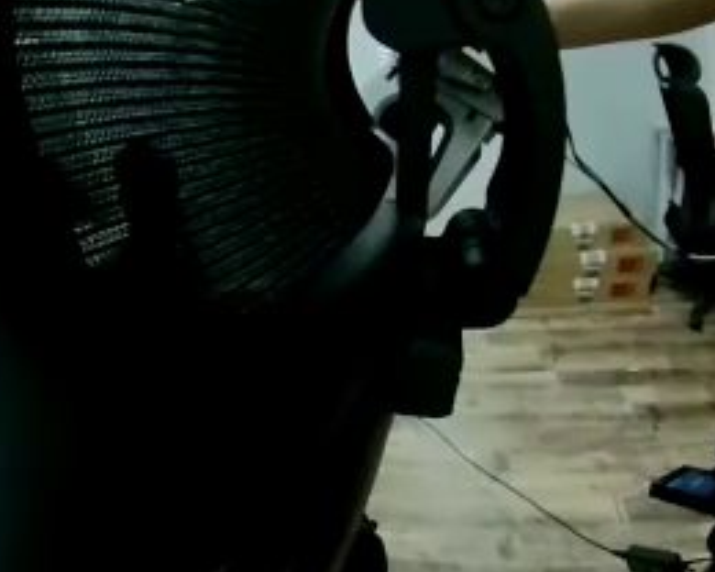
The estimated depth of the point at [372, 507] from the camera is 4 ft.
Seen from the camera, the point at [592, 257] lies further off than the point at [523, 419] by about 2 ft.
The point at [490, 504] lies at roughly 4 ft from the camera.
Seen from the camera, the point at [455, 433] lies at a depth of 5 ft.
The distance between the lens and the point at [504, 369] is 6 ft.
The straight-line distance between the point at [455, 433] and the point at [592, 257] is 4 ft.
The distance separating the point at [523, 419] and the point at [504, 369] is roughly 1 ft.
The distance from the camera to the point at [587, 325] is 6 ft.
